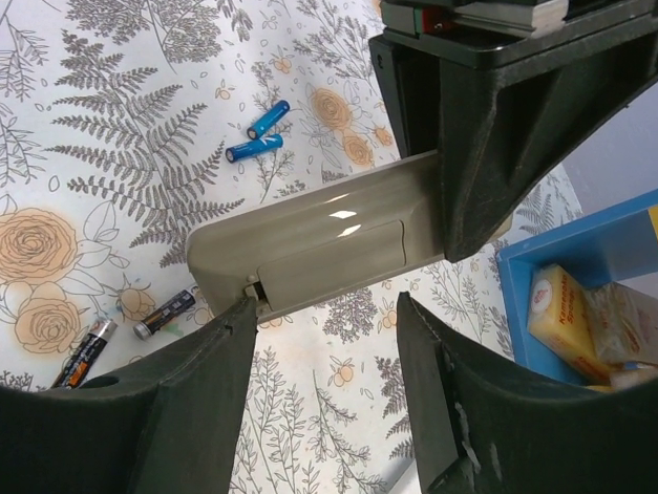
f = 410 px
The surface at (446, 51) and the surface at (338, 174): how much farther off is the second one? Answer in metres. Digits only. 0.217
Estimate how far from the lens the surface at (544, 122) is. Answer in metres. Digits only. 0.125
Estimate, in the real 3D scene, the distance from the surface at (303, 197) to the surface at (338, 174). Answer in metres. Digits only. 0.186
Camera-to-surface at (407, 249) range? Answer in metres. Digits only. 0.157
